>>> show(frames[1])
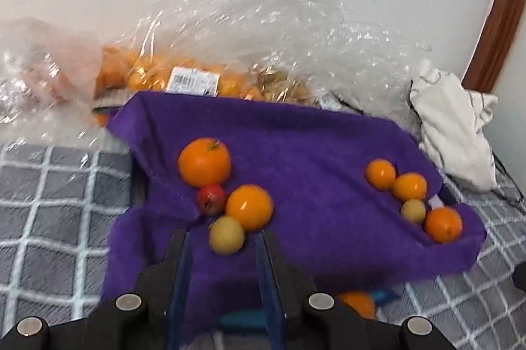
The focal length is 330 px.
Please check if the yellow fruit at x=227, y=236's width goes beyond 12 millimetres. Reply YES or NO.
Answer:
YES
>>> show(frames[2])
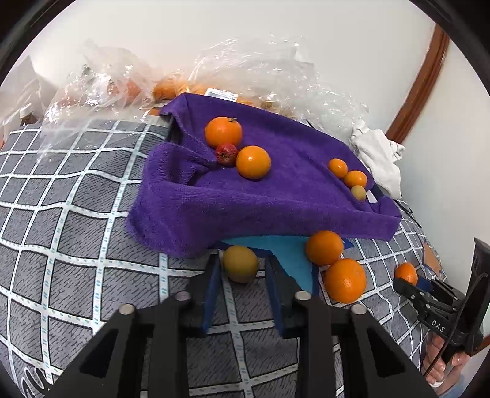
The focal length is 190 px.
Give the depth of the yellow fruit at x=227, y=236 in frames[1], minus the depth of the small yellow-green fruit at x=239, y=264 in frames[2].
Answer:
106 millimetres
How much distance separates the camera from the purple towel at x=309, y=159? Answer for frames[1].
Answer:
342 millimetres
